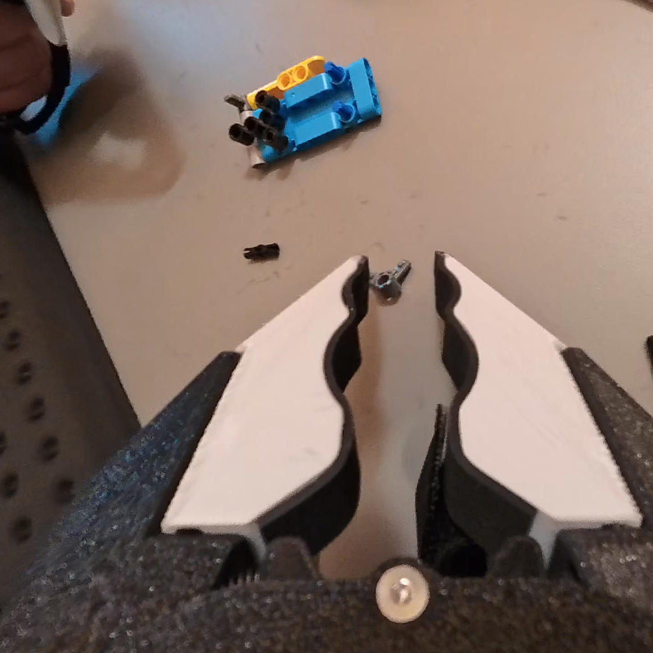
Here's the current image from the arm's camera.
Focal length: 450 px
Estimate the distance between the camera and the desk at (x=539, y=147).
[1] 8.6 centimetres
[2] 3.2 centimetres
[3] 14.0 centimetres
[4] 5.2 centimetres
[3] 14.0 centimetres
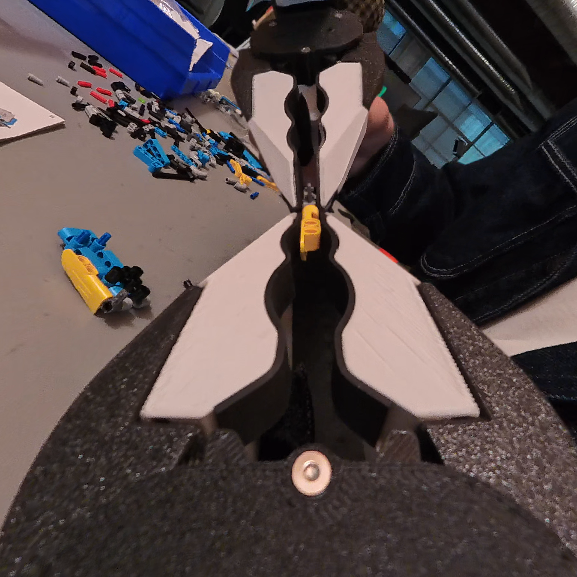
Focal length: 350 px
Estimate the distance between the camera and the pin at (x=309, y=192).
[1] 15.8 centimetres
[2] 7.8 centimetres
[1] 15.8 centimetres
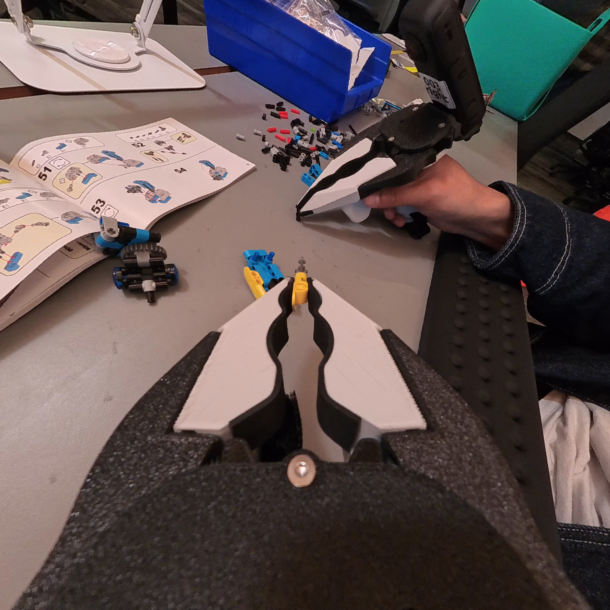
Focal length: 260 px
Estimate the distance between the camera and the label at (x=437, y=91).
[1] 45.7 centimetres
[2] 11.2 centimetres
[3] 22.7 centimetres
[3] 22.7 centimetres
